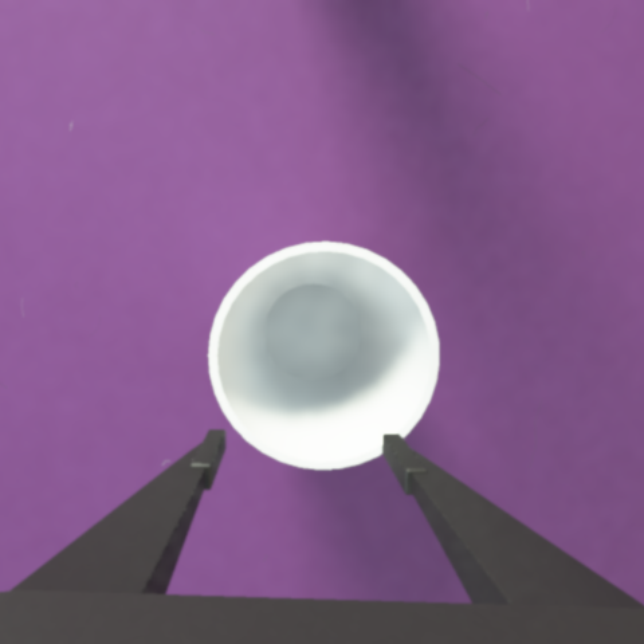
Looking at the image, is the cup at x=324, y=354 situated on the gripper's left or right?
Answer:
Right.
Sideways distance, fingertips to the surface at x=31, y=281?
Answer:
Left 0.149 m.
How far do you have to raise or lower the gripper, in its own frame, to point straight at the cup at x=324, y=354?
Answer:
Up 0.015 m.
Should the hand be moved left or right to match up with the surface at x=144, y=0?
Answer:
Left.
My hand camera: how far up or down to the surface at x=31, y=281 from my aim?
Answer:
Up 0.055 m.
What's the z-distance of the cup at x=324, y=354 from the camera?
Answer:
Approx. 0.246 m.
